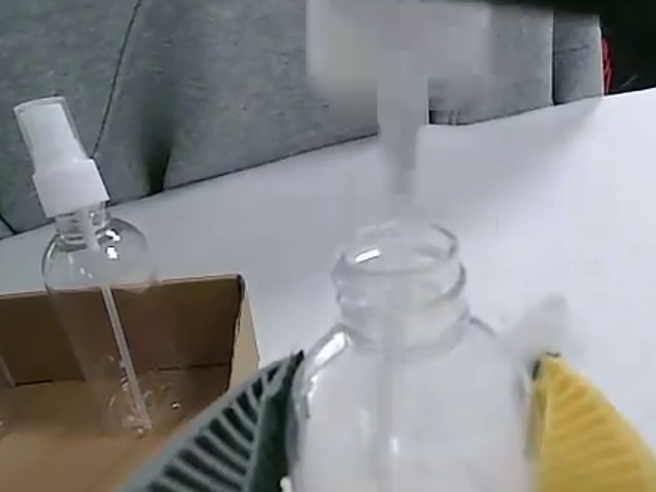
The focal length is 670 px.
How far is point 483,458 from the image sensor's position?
0.105 m

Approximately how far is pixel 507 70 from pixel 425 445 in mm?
493

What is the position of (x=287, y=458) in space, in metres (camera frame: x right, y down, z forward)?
(-0.007, 0.035, 0.111)

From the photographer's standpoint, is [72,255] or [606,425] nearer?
[606,425]

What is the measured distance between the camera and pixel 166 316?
0.322 metres

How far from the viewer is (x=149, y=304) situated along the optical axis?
1.000 feet

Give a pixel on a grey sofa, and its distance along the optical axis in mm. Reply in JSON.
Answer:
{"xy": [125, 63], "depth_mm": 440}

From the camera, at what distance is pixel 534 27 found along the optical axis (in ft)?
1.749

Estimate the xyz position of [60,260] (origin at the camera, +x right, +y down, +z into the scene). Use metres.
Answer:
(-0.105, 0.006, 0.276)

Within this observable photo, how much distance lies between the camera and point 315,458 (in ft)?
0.357

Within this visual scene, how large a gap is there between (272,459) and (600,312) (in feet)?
0.930

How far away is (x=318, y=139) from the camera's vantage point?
50.5cm

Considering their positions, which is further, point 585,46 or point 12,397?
point 585,46

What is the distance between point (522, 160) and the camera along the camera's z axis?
50.8 centimetres

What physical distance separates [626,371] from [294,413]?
242 mm

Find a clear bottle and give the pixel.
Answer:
(400, 288)

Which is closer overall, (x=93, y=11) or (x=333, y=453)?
(x=333, y=453)

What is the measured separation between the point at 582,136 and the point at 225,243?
11.90 inches

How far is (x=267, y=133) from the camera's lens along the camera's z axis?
0.486 metres
